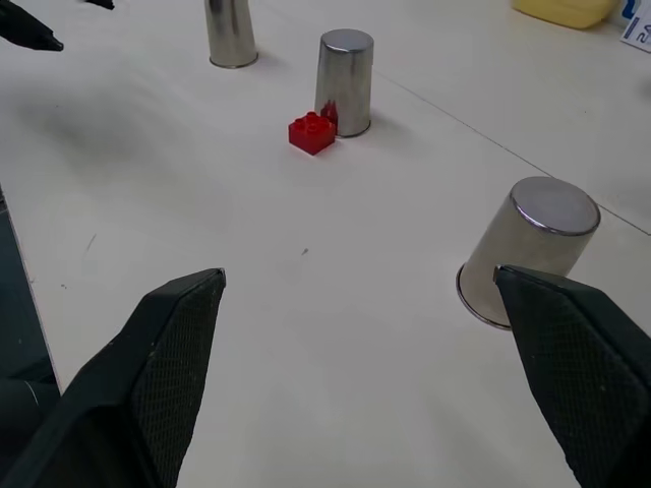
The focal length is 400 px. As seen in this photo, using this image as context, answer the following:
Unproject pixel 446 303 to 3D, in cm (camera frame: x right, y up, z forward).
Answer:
(7.6, -3.6, 24.1)

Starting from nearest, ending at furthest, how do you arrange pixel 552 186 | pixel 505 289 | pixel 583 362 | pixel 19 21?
pixel 583 362, pixel 505 289, pixel 552 186, pixel 19 21

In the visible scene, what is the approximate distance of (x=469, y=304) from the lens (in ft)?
0.779

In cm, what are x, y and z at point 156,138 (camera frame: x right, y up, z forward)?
(-14.3, 9.2, 34.7)

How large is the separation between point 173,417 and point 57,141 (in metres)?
0.357

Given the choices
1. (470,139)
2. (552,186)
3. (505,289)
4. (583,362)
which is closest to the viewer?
(583,362)

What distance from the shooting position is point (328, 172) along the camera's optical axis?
325 mm

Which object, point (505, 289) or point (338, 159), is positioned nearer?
point (505, 289)

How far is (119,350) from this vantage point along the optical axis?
2.49 inches

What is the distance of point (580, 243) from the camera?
0.606ft

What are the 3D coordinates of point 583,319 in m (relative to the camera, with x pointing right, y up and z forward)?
(0.046, -0.013, 0.069)

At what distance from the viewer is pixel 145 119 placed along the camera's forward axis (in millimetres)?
367

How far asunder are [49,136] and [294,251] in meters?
0.252

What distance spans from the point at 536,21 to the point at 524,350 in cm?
61.8

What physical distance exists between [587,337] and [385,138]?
30.7 cm

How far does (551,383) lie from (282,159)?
286 millimetres

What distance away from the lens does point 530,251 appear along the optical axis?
0.192 meters

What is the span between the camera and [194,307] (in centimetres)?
8.0

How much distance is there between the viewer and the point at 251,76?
426mm

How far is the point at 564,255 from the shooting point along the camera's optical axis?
18.9 centimetres

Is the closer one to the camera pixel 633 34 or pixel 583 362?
pixel 583 362

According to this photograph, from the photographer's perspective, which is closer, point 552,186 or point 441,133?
point 552,186

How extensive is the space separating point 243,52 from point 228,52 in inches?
0.64
